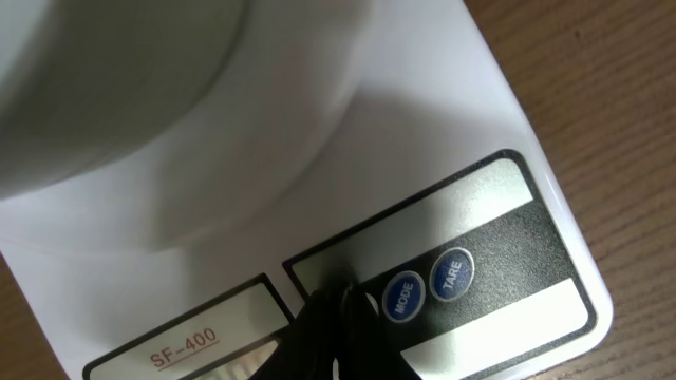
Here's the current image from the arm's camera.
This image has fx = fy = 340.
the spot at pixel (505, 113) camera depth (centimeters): 8
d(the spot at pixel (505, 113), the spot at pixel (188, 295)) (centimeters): 10
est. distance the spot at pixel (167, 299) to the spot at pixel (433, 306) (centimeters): 8
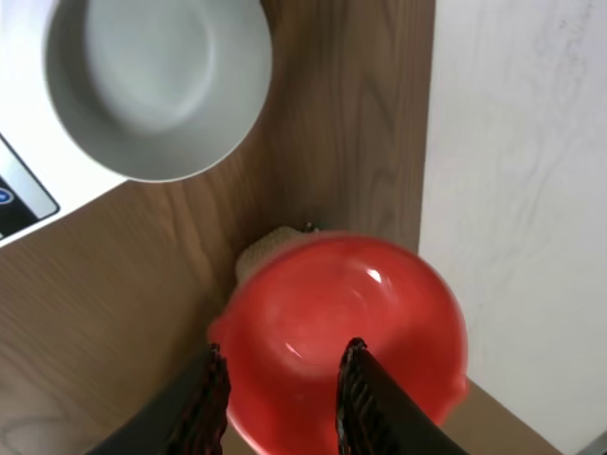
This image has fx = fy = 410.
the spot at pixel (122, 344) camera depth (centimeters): 39
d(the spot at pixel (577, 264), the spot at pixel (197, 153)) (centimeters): 46
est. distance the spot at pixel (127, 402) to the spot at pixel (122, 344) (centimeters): 9
